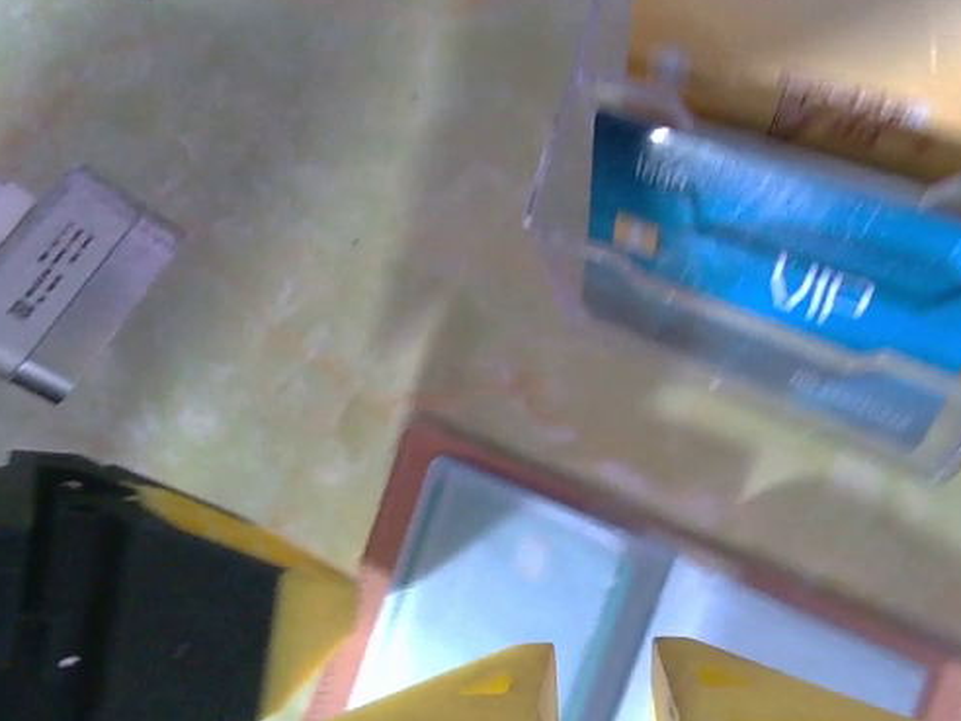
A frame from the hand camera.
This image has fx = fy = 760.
If the yellowish card at pixel [858, 69] were moved across to the opposite side of the gripper, which way would it go in the image, right or left? left
Reading the photo left to right like a line of English text, do you come to the yellowish card at pixel [858, 69] before or after the photo's centre? after
